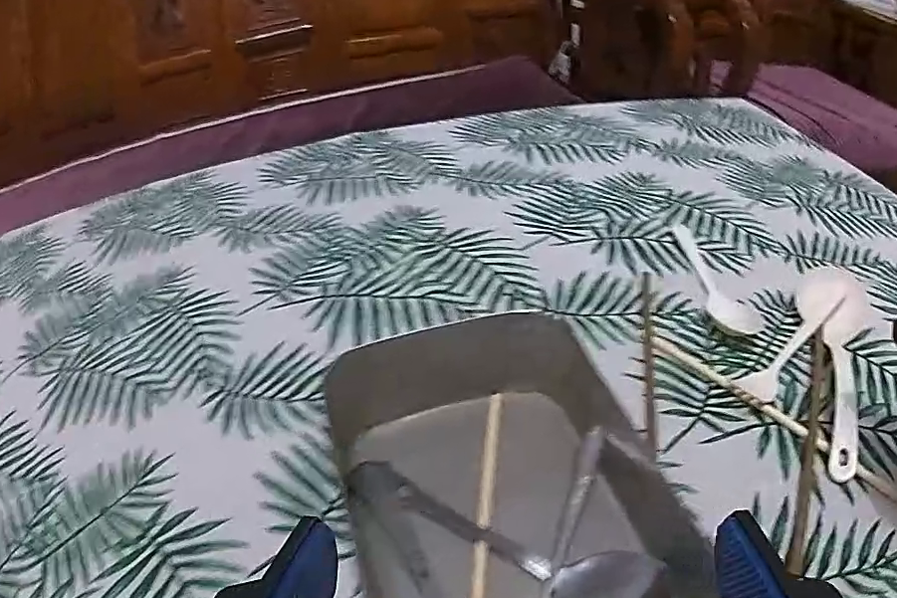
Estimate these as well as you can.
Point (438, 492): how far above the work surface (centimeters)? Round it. 0 centimetres
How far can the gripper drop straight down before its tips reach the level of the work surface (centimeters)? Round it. 13 centimetres
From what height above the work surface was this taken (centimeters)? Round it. 24 centimetres
